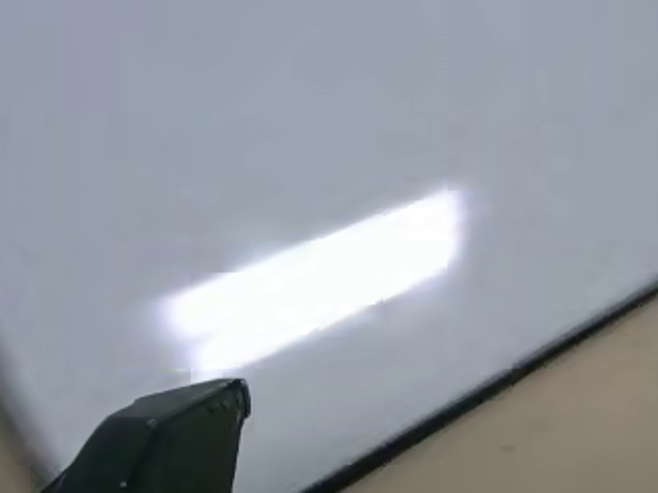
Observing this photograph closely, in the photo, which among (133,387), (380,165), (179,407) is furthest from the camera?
(380,165)

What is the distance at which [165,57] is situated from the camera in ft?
0.681

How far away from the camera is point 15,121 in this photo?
0.630ft

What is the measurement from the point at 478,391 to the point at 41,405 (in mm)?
102

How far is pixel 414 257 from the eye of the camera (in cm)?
20.8

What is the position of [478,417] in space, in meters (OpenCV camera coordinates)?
(0.039, 0.045, 0.201)

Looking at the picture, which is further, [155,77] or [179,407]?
[155,77]

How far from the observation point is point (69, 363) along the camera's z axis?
0.176 meters

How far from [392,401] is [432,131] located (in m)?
0.078

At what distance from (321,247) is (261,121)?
3.6 centimetres

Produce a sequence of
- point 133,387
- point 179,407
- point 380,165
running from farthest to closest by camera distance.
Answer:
point 380,165
point 133,387
point 179,407

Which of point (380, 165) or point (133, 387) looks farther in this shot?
point (380, 165)

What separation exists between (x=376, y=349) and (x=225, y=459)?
10.2 cm

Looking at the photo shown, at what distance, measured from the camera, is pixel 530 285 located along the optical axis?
0.705 feet

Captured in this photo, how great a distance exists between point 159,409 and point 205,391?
1.1 cm

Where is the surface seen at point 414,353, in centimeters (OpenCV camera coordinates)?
(2.1, 2.7, 19.8)

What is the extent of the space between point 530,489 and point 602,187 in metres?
0.099

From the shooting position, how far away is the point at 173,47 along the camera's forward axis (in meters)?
0.209

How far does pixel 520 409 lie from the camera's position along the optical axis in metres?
0.203

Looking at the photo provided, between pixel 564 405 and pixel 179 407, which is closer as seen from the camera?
pixel 179 407

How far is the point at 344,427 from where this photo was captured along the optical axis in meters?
0.187

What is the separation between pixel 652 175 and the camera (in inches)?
9.55

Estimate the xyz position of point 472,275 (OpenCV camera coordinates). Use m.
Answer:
(0.038, 0.008, 0.211)
